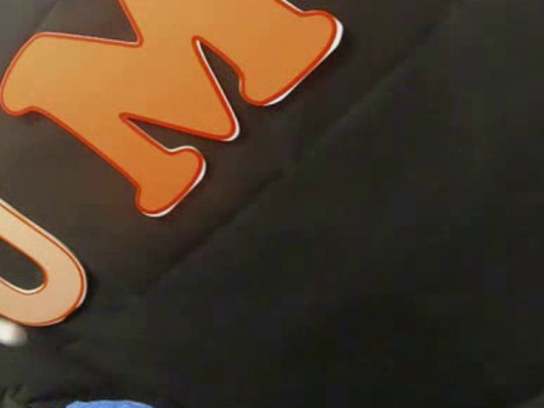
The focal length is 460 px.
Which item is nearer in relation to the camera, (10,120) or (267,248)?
(10,120)

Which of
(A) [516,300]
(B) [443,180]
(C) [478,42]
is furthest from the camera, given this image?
(A) [516,300]

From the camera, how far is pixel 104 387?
813 millimetres

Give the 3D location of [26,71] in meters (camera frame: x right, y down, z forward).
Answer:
(-0.317, -0.210, 0.517)

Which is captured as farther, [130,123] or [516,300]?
[516,300]

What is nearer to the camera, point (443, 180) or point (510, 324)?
point (443, 180)

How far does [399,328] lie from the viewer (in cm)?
74.0

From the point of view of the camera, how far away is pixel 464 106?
1.851 feet

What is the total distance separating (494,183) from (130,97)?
20.64 inches

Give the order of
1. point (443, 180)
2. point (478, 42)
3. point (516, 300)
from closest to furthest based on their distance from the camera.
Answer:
1. point (478, 42)
2. point (443, 180)
3. point (516, 300)

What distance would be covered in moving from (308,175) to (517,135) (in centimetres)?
31.9

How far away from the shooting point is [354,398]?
2.765 ft

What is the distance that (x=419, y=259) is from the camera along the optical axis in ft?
2.203

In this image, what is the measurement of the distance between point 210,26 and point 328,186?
282 mm

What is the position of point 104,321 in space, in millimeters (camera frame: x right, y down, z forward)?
(-284, 233, 721)

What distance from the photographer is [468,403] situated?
86.5 cm

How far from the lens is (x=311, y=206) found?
24.87 inches

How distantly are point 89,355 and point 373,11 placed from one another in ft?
2.630

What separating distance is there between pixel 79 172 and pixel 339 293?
44.6 cm

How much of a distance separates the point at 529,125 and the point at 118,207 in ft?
1.997

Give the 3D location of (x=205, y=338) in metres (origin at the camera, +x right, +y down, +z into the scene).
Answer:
(-0.107, 0.264, 0.748)

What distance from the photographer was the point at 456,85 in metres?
0.553

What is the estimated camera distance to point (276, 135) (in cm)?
58.3
